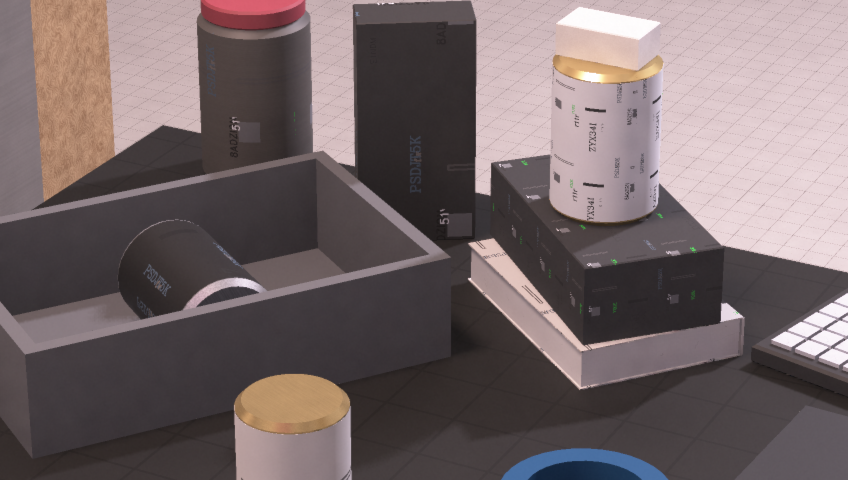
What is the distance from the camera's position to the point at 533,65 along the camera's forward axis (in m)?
4.124

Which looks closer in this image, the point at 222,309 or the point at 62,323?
the point at 222,309

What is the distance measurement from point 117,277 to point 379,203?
196 millimetres

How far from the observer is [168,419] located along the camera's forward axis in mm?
1772

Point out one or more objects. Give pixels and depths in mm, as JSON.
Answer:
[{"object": "jar", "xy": [254, 82], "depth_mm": 2059}]

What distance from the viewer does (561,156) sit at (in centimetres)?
183.5

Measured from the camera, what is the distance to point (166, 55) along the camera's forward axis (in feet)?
13.660

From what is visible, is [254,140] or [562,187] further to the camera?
[254,140]

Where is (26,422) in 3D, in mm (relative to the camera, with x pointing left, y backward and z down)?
(252, -1732, 116)

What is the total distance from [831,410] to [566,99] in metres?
0.269

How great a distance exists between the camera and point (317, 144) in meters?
3.857

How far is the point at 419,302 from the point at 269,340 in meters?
0.110

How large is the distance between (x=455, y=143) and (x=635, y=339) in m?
0.250

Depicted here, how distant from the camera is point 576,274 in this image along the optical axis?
1.802 m

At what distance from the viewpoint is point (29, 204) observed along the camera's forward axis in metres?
2.311

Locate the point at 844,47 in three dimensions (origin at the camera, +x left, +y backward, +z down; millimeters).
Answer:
(-644, -4188, -295)

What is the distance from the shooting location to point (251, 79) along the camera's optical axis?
6.752ft

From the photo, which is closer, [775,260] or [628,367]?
[628,367]
